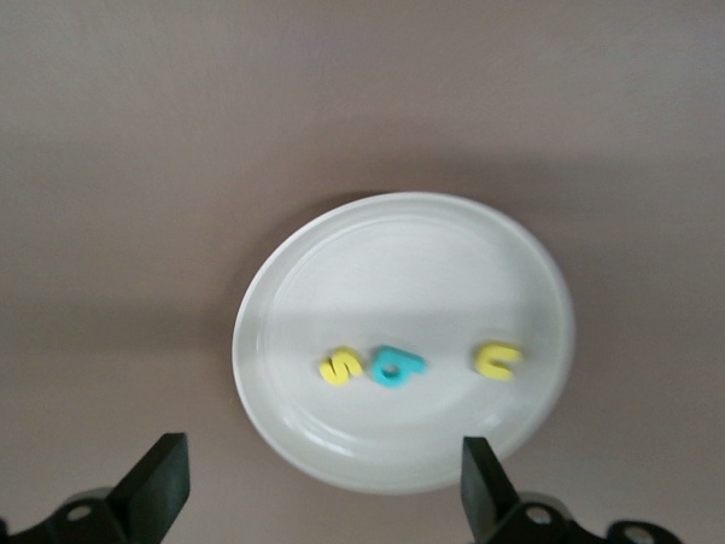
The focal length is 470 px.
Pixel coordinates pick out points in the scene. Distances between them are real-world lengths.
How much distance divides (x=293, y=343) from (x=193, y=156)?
0.122 metres

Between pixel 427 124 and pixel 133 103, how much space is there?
0.506 feet

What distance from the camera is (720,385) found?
32.6 cm

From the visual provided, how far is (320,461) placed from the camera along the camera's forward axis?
1.003 ft

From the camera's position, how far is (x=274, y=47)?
0.235 metres

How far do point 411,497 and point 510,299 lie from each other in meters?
0.169

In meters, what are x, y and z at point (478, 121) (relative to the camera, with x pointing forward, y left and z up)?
(0.254, -0.063, 0.082)

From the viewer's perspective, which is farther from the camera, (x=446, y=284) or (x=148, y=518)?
(x=446, y=284)

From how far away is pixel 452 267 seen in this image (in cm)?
27.8

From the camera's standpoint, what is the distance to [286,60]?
23.8 centimetres

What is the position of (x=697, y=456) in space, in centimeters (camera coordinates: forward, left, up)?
(34.7, -25.2, -13.9)

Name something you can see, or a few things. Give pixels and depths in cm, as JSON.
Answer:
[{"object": "beige plate", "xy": [403, 338], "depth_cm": 29.2}]

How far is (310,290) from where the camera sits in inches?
10.80

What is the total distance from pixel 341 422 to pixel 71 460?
18.5cm

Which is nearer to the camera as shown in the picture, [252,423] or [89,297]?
[89,297]

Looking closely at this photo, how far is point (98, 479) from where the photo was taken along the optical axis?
317mm

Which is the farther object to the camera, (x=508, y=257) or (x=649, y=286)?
(x=649, y=286)

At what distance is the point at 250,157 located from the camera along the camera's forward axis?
252 millimetres
